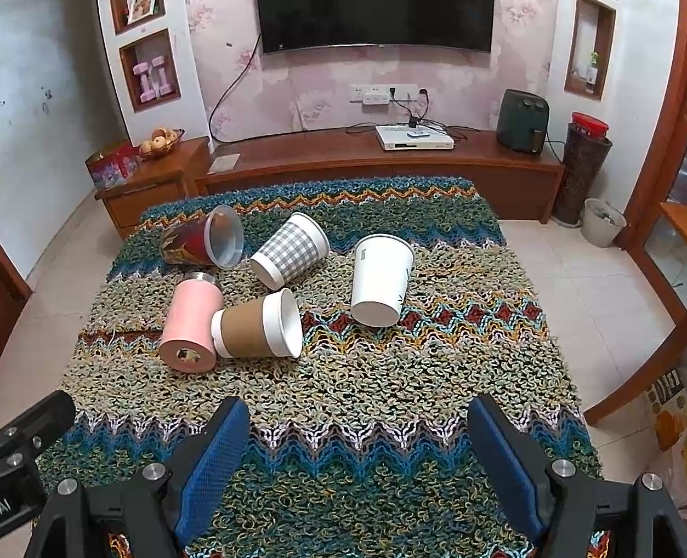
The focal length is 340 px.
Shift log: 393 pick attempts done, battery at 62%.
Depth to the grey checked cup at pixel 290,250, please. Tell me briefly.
The grey checked cup at pixel 290,250 sits about 39.9 centimetres away.
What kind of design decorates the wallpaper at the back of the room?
A pink floral design
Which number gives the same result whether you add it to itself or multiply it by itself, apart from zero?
The number is 2, since 2 + 2 and 2 × 2 both equal 4.
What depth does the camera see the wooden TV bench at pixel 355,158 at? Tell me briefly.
134.9 centimetres or so.
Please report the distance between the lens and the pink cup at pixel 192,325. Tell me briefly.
It's about 32.1 centimetres away.
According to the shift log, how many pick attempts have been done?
393 pick attempts
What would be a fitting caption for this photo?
Several cups and a pink bottle lie on a colourful textured cloth in a living room, with a robot's grippers in front.
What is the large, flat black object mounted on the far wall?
A television
